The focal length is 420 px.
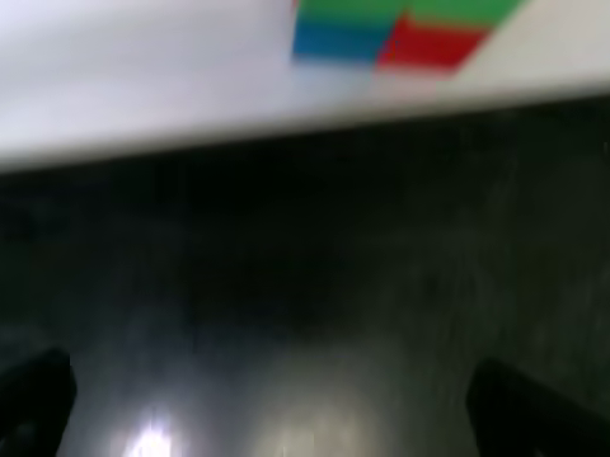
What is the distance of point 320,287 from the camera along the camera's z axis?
0.683 ft

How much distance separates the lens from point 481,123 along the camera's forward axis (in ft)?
0.75

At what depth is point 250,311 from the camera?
203mm

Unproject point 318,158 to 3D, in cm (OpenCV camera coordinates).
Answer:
(0.6, -3.6, 21.5)

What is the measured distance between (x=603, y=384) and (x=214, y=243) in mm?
204

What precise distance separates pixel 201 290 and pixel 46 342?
79 millimetres

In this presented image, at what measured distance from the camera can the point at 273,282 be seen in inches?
8.10

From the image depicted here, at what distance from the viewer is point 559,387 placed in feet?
0.70

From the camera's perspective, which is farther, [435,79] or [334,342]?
[334,342]

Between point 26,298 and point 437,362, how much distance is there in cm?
20.5

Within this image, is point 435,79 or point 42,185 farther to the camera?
point 42,185

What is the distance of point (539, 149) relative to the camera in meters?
0.23

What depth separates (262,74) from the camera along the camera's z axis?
0.13 metres

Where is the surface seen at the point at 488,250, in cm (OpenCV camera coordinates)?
(9.3, 1.2, 22.0)

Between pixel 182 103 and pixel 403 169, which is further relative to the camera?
pixel 403 169

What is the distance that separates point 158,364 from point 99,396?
3.1 cm

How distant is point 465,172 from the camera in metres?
0.22

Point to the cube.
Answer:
(400, 26)
